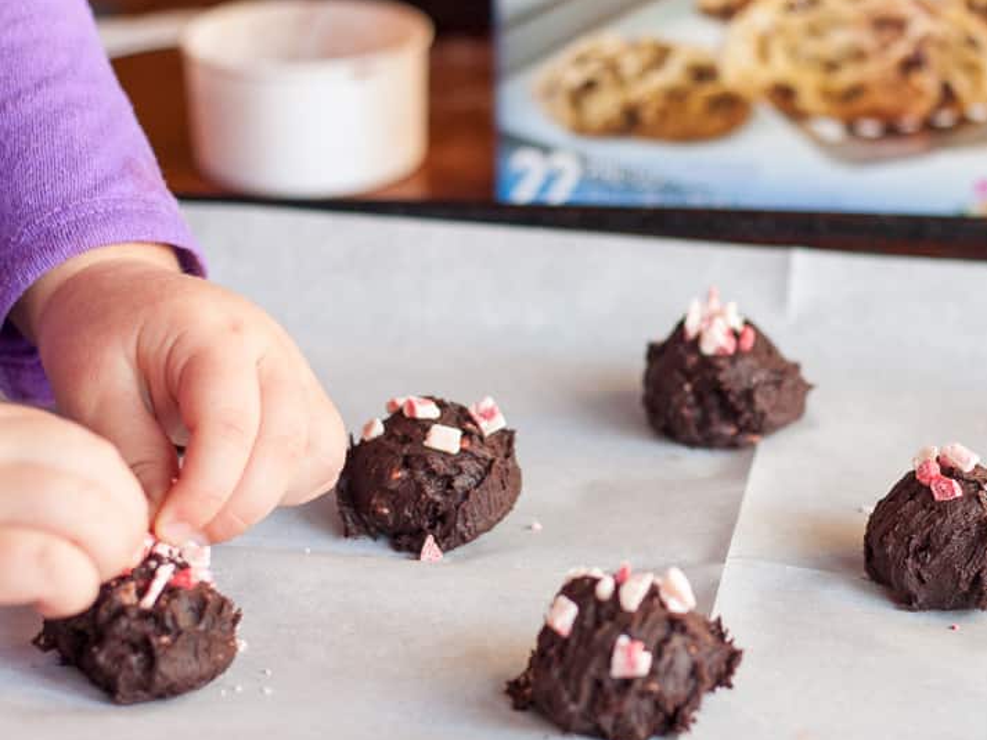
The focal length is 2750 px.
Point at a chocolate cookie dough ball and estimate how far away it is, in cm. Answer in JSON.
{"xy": [625, 657], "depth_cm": 47.3}
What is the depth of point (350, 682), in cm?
49.1
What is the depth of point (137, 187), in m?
0.549
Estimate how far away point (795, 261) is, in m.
0.629
